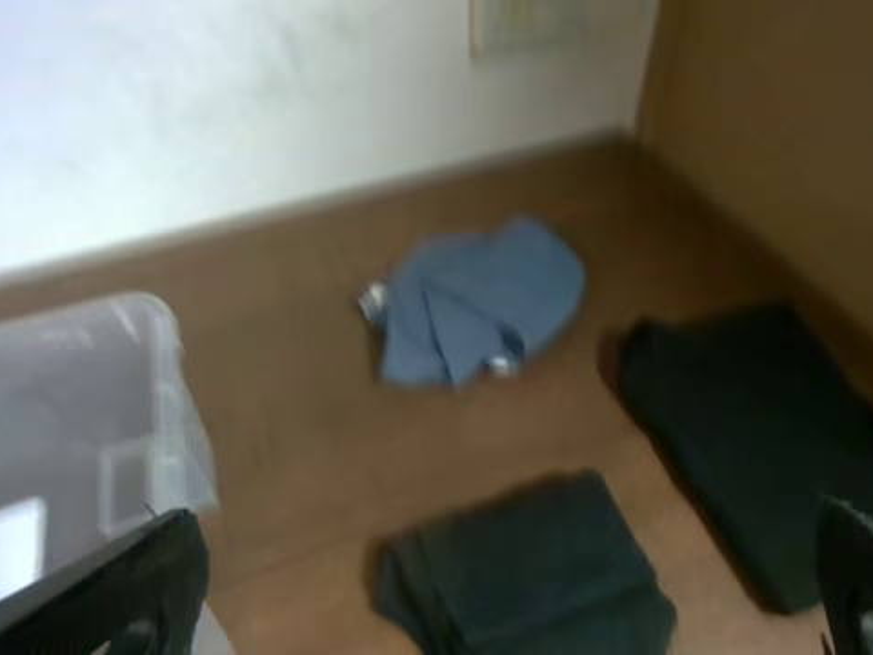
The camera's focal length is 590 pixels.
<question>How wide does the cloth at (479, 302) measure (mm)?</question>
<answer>About 187 mm across.</answer>
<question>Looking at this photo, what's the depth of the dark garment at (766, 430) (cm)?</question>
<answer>Depth: 47.2 cm.</answer>
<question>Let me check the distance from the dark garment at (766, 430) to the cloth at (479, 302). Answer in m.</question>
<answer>They're about 0.256 m apart.</answer>
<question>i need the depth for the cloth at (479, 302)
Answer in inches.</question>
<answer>Around 20.1 in.</answer>
